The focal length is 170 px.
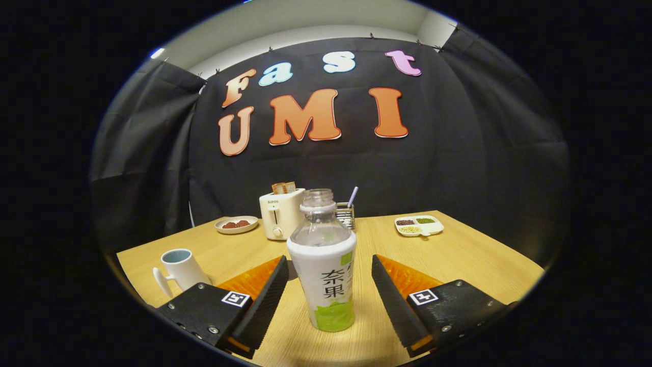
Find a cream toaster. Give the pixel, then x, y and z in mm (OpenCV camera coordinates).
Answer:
[279,214], at (-131, 73, 425)

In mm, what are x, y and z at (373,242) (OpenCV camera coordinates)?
(117, 160, 411)

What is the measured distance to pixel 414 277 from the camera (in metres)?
0.098

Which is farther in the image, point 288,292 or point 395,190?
point 395,190

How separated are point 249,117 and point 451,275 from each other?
3.315 feet

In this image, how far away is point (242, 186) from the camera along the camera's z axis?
0.755m

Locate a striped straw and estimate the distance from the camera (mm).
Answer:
(352,196), 553 mm

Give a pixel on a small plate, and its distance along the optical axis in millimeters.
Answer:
(236, 225), 528 millimeters

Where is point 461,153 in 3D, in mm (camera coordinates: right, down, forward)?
(599, -193, 562)

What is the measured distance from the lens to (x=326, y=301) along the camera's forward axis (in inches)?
4.73

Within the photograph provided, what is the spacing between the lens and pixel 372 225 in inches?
21.92

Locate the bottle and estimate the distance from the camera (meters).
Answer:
(326, 270), 0.109 meters

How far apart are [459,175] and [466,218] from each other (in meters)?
0.250

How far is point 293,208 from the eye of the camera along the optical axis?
1.456 feet

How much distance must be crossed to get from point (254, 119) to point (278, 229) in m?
0.634

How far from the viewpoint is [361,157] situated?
25.31 inches

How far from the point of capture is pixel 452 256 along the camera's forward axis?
274mm

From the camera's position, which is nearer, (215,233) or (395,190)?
(215,233)

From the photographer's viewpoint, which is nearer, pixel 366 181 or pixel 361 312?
pixel 361 312

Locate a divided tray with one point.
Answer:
(418, 225)

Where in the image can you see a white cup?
(181, 270)

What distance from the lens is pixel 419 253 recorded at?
0.323 metres

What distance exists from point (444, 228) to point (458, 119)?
59.3 cm
